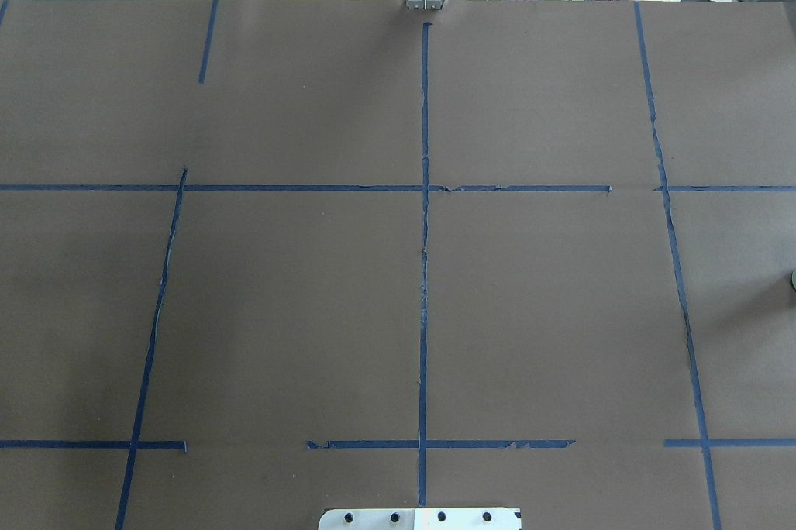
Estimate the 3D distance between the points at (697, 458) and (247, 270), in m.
0.719
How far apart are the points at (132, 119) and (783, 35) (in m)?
1.202
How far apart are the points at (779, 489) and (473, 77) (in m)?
0.797
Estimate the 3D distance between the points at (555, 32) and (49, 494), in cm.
109.2
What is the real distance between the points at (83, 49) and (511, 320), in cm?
91.4
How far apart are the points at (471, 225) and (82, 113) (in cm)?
70.8
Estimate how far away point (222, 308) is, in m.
0.823
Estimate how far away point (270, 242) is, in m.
0.862
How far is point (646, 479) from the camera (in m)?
0.739
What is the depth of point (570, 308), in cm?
82.4
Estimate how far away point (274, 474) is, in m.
0.738
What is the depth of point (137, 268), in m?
0.843
